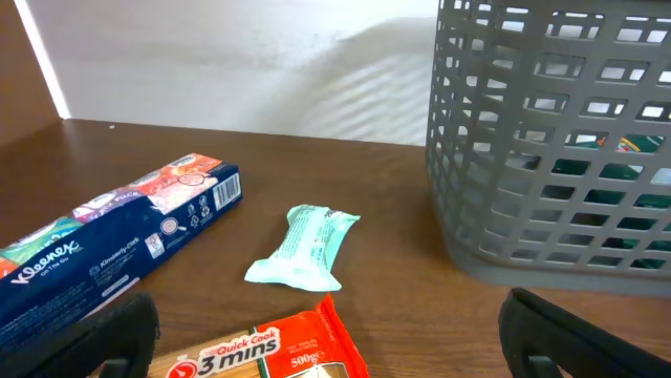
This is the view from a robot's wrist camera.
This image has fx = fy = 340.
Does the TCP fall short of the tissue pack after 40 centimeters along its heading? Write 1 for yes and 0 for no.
0
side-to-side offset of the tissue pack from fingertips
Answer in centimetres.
Left 18.7 centimeters.
